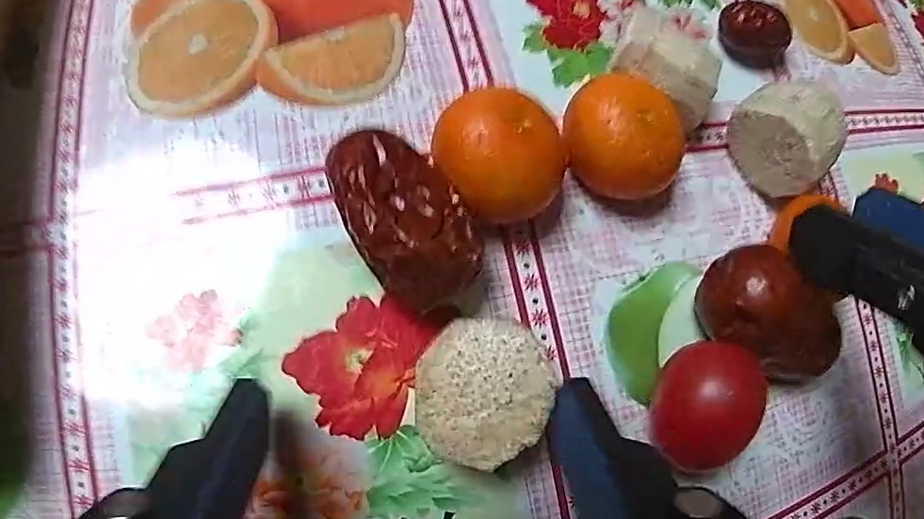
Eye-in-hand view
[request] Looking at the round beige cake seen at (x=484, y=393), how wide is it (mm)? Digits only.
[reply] 30
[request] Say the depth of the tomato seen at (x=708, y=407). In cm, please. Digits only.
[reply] 11.8
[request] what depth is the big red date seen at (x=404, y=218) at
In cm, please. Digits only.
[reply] 12.3
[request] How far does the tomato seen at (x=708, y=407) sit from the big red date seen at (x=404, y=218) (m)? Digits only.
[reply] 0.083
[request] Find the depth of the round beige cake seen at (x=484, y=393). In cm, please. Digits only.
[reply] 11.6
